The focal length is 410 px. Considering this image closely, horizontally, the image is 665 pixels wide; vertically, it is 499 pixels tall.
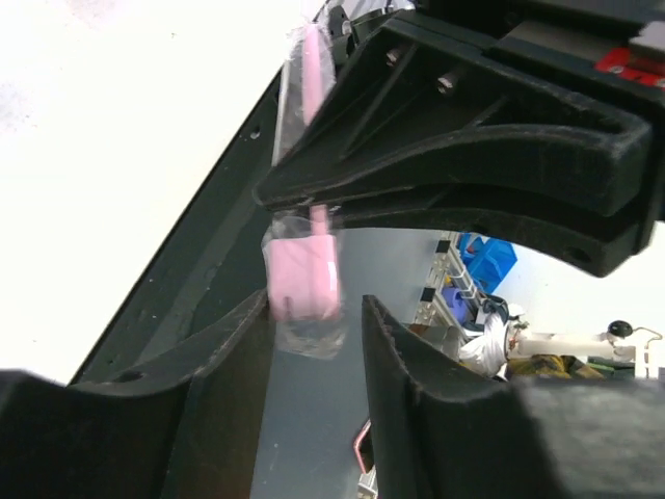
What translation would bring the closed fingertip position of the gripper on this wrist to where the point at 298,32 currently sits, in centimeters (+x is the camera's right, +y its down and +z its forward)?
(-1.2, -13.5, 6.7)

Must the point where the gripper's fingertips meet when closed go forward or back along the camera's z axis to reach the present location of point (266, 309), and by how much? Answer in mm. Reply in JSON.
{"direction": "back", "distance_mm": 19}

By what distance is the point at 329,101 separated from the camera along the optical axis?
0.156 meters

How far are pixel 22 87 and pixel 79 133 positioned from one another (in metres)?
0.046

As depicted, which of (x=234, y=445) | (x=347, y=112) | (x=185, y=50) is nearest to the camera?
(x=234, y=445)

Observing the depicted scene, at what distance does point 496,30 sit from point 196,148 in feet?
1.120

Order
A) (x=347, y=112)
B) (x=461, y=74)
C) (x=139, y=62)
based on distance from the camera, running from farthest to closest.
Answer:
(x=139, y=62), (x=347, y=112), (x=461, y=74)

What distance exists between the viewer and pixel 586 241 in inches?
4.44

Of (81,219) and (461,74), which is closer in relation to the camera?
(461,74)

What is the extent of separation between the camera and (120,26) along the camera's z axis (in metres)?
0.347

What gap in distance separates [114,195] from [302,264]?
0.289 metres

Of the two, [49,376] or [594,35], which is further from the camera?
[49,376]

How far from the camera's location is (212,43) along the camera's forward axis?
0.420 m

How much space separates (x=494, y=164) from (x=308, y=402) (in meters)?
0.510

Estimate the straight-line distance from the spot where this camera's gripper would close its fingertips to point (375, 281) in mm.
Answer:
538

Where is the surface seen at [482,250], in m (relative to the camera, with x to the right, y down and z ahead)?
(0.849, -0.023, 2.272)

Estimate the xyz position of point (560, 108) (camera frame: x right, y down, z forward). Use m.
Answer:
(0.055, -0.035, 0.096)

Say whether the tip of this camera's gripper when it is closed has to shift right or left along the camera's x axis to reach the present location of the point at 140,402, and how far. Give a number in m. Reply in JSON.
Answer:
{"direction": "left", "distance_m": 0.017}

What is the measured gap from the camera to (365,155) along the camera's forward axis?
0.460 feet

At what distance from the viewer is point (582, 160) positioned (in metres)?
0.089

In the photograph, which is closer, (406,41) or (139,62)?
(406,41)

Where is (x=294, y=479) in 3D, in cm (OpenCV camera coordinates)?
(-4.8, 30.3, 54.4)

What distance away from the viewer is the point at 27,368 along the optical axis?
30.7cm

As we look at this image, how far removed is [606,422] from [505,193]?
4.20 inches

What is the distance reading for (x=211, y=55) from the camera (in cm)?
41.9

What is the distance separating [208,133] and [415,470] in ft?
1.366

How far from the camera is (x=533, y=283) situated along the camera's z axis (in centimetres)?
224.7
